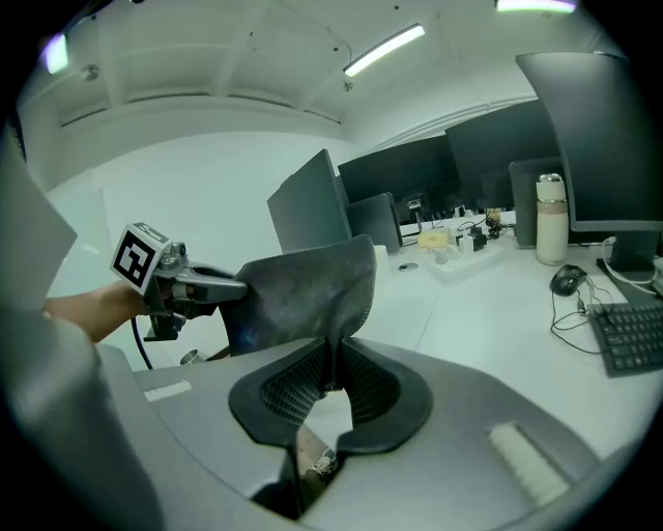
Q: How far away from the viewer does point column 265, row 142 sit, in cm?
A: approx. 191.6 cm
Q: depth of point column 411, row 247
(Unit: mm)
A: approx. 644 mm
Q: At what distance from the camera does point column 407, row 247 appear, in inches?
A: approx. 25.9 in
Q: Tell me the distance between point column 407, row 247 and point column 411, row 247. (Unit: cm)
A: approx. 1.9 cm
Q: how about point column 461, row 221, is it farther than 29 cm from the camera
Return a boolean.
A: true
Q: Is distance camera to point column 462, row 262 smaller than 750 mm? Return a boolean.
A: true
